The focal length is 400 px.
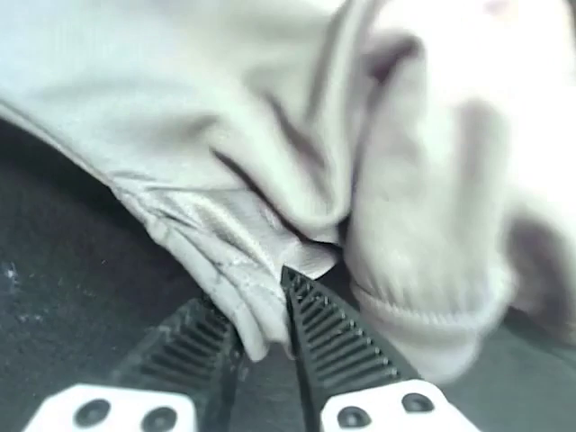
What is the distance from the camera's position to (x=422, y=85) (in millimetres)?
161

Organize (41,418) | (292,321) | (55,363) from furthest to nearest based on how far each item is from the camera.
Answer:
1. (55,363)
2. (292,321)
3. (41,418)

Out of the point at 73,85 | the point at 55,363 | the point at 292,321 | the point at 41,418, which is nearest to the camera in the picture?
the point at 41,418

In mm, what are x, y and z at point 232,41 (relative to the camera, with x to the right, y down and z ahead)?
(-26, -70, 164)

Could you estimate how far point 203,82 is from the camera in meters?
0.160

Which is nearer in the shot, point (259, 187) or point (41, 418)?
point (41, 418)

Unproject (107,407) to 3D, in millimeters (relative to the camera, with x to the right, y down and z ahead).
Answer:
(-35, 35, 75)

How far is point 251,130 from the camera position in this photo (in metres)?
0.159

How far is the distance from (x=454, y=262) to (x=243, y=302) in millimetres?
89

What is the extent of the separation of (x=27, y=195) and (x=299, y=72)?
4.95 inches

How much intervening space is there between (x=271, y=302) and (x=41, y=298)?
0.128 metres

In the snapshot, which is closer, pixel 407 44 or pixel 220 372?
pixel 220 372

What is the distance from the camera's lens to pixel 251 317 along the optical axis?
114mm

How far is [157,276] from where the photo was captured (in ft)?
0.610

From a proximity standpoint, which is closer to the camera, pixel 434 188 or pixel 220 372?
pixel 220 372

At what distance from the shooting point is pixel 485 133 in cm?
16.1

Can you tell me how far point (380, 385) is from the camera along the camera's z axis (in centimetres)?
8.6

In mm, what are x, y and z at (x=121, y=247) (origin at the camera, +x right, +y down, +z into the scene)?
(-78, 14, 181)

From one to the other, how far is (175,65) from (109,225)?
75 mm

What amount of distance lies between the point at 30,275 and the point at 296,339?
0.142m

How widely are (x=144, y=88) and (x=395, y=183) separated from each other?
0.103 meters

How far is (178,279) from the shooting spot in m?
0.187

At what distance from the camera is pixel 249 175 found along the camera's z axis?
0.514 ft
